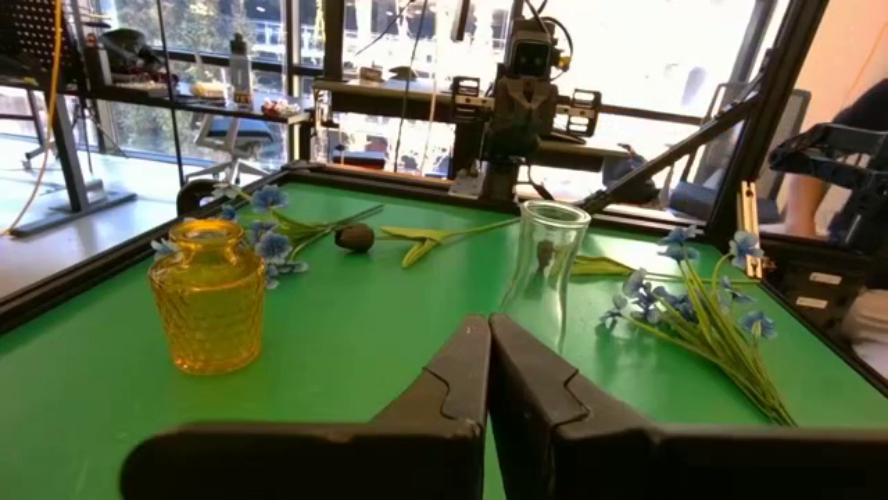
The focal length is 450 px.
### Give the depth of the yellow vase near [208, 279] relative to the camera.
Looks like 29.1 cm.

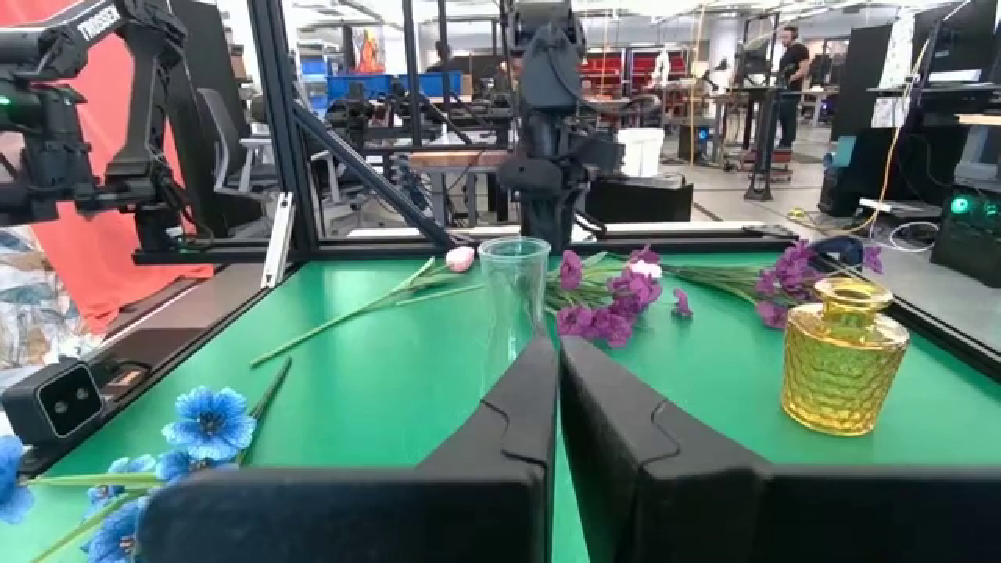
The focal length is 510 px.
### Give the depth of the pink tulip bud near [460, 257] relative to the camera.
Looks like 69.5 cm.

